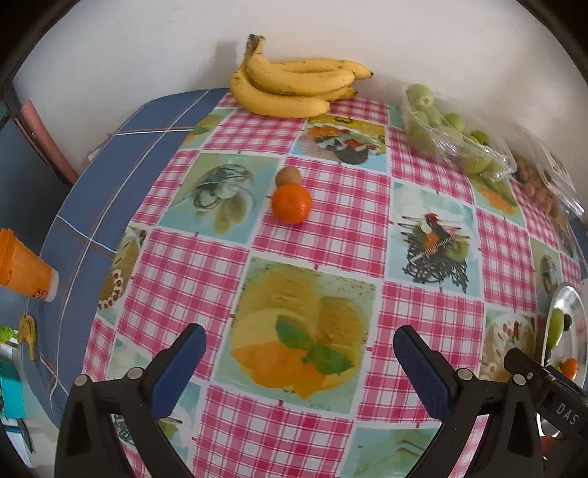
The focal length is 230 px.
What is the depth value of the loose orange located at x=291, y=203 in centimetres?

18.8cm

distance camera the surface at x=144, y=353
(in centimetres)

16.4cm

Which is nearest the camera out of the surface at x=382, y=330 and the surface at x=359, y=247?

the surface at x=382, y=330

